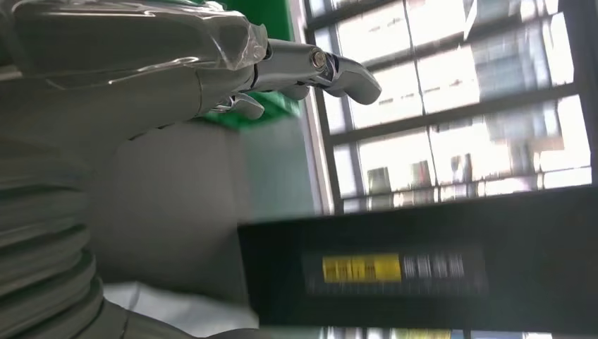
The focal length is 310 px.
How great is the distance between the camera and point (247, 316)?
1.257ft
